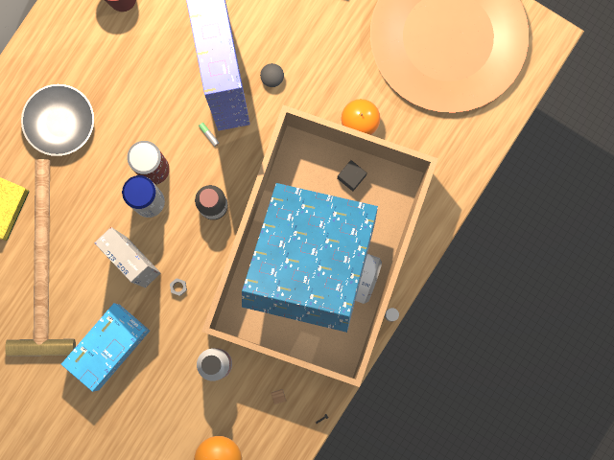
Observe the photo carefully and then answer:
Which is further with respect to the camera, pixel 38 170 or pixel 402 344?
pixel 402 344

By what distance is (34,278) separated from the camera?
1.998m

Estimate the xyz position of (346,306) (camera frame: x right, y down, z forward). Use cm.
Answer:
(6.0, 11.5, 183.4)

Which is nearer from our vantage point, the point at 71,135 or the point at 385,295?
the point at 385,295

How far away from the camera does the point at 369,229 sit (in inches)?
75.15

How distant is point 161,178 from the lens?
6.563 feet

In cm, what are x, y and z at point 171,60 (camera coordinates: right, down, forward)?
(-22.9, -28.6, 205.4)

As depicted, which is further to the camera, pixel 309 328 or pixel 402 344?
pixel 402 344

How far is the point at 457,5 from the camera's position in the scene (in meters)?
2.062

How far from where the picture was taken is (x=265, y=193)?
6.661 ft

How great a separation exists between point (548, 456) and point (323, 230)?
1.219 m

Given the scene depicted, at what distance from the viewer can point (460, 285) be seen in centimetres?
289.6

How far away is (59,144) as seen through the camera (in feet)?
6.672

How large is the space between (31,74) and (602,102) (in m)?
1.479

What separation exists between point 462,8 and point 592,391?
3.884ft

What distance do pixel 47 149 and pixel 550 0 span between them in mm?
1455

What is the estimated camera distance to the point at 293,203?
1.928m
